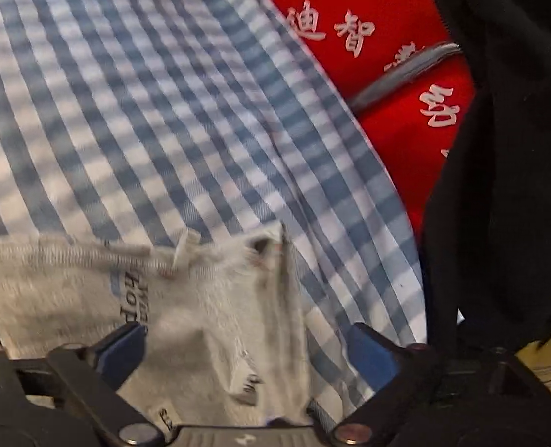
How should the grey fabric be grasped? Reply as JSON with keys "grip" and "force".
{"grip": "pinch a raised edge or fold", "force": "gentle"}
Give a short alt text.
Gripper over grey printed fabric on checked cloth
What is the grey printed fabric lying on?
The grey printed fabric is lying on a checked cloth.
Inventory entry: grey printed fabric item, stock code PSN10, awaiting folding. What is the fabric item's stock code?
The fabric item's stock code is PSN10.
which one closer to camera, the hanging black garment at pixel <515, 143> or the blue-and-white checked sheet at pixel <45, 94>? Answer in a sentence.
Checking the hanging black garment at pixel <515, 143> against the blue-and-white checked sheet at pixel <45, 94>, the one with less depth is the blue-and-white checked sheet.
